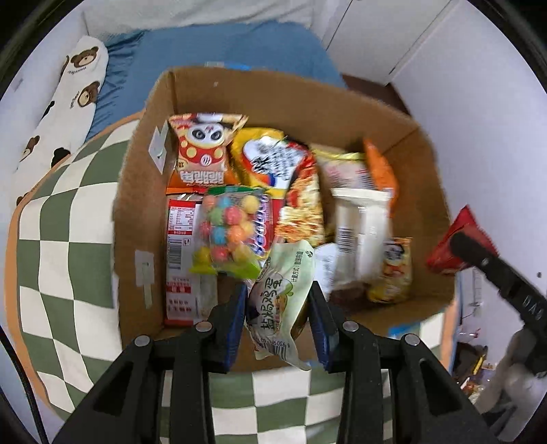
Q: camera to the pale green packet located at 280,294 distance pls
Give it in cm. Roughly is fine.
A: 10 cm
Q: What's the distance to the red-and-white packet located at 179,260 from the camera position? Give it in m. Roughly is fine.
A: 0.19 m
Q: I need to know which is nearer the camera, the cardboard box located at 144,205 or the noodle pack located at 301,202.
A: The cardboard box
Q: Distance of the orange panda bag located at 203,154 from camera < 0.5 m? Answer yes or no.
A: Yes
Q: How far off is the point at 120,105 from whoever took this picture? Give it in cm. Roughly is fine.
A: 56 cm
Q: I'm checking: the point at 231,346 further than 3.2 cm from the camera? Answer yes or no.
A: Yes
